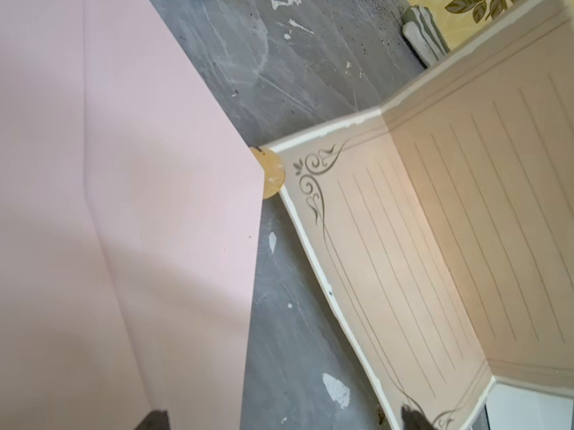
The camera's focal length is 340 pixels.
<question>If the gold seal were slid straight toward the pink envelope, would it move right or left across the image?</question>
<answer>left</answer>
<question>In the camera's view, which way would the gold seal need to slide to line up with the pink envelope: left or right?</question>
<answer>left</answer>
<question>Suppose I mirror this picture across its horizontal axis. Would the beige lined letter paper seen at (x=475, y=238) then appear on the left or right?</question>
<answer>right</answer>
